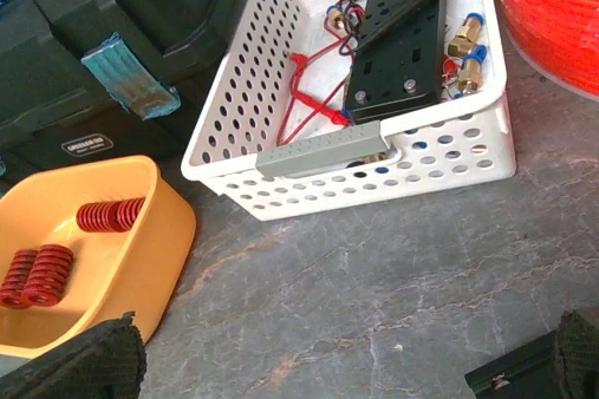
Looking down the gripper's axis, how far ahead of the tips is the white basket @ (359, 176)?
Close to 188 millimeters.
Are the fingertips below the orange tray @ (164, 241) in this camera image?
Yes.
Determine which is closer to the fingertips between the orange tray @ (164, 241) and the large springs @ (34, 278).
Go with the orange tray.
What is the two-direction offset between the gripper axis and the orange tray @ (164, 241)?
Aligning the claw with the orange tray @ (164, 241) in gripper coordinates takes 132 millimeters left and 126 millimeters down.
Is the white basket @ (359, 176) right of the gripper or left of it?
Right, that's it.
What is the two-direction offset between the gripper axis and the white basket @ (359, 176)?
The sideways and vertical offset from the gripper's axis to the white basket @ (359, 176) is 13 millimeters right and 56 millimeters down.
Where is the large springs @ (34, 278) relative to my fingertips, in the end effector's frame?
It's 272 millimeters left, 190 millimeters down and 248 millimeters forward in the gripper's frame.
